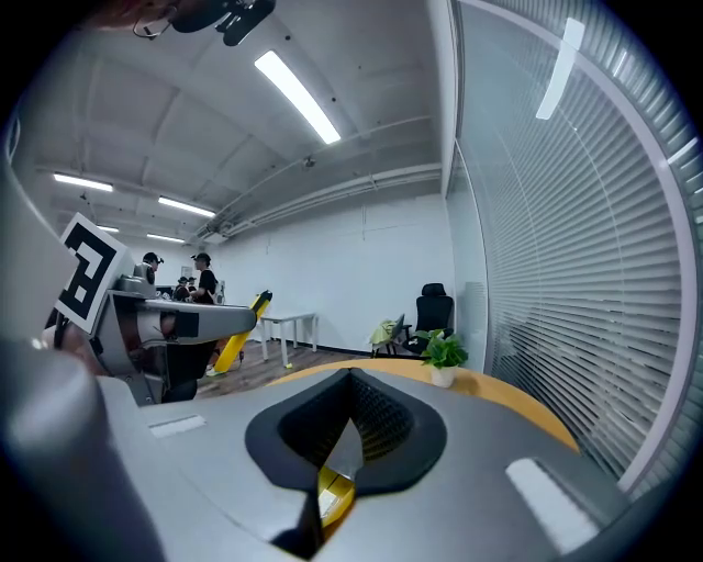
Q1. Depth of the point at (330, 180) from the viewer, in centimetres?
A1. 295.3 centimetres

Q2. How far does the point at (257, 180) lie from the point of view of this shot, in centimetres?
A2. 320.1 centimetres

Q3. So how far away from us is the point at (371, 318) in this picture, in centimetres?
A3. 270.5 centimetres

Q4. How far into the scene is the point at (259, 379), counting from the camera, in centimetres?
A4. 177.8 centimetres

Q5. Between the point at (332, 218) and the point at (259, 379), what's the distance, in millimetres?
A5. 2911 millimetres

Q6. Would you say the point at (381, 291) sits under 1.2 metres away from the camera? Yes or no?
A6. No

